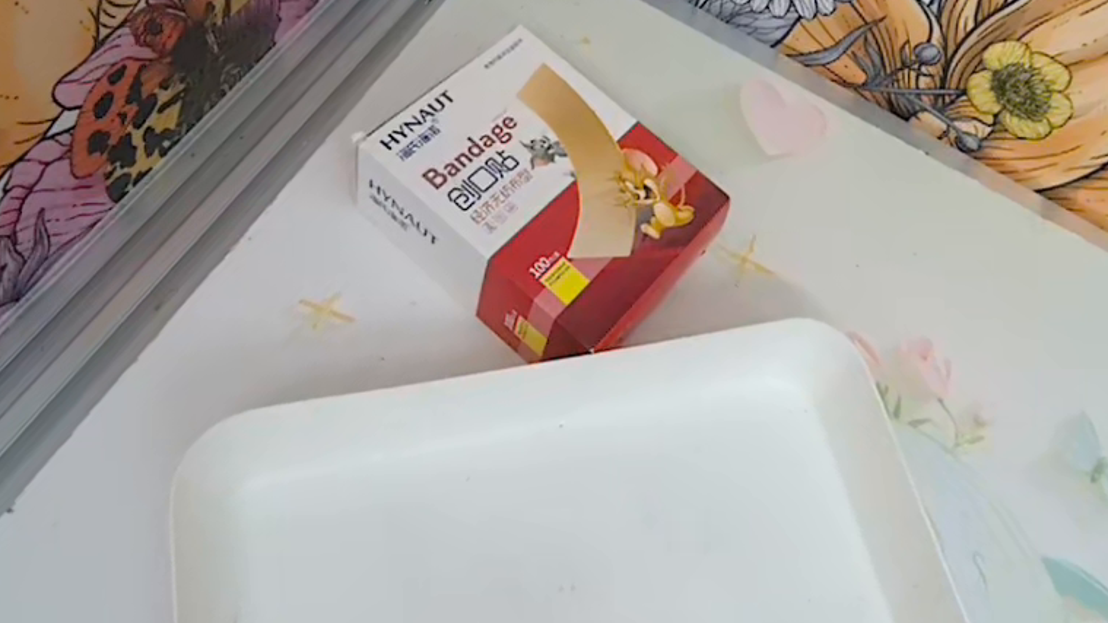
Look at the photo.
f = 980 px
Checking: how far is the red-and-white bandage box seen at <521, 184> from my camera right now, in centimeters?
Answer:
It's about 42.3 centimeters away.
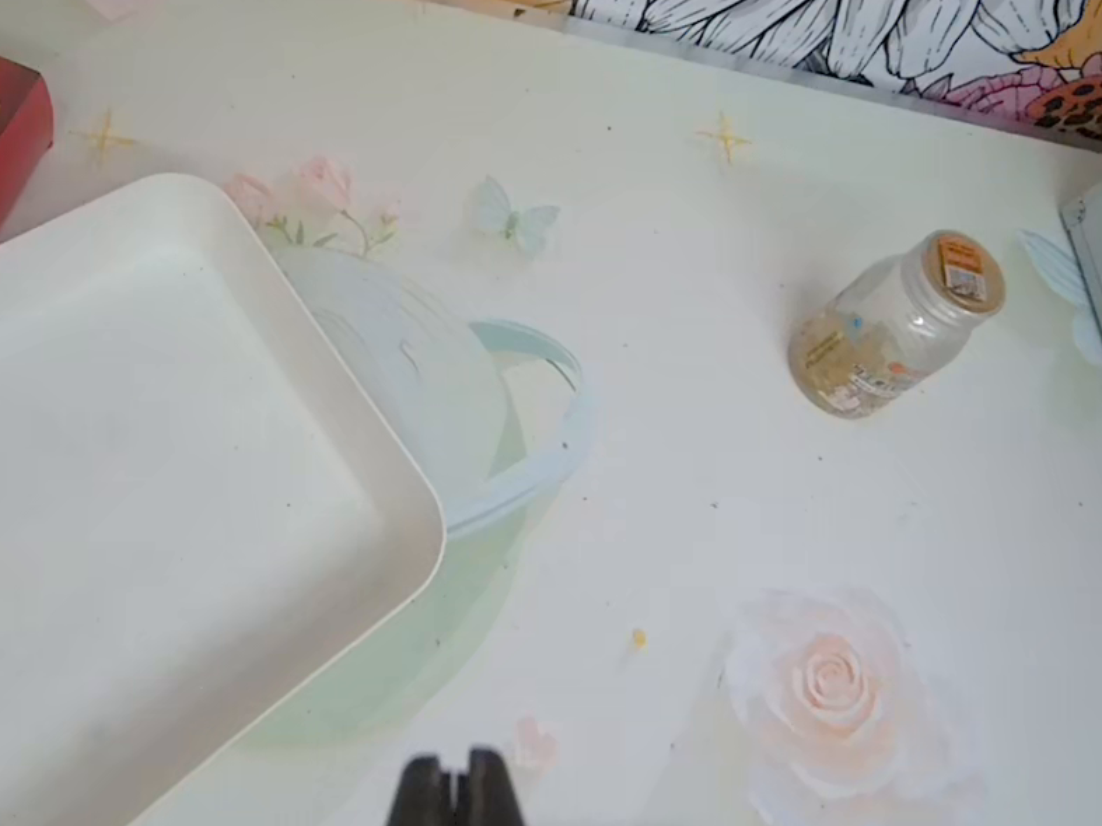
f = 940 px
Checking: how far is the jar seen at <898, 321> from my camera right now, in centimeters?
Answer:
It's about 41.1 centimeters away.
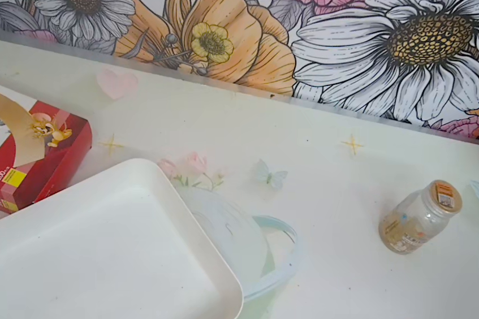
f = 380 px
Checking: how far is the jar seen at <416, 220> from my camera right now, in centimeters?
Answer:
It's about 43.1 centimeters away.
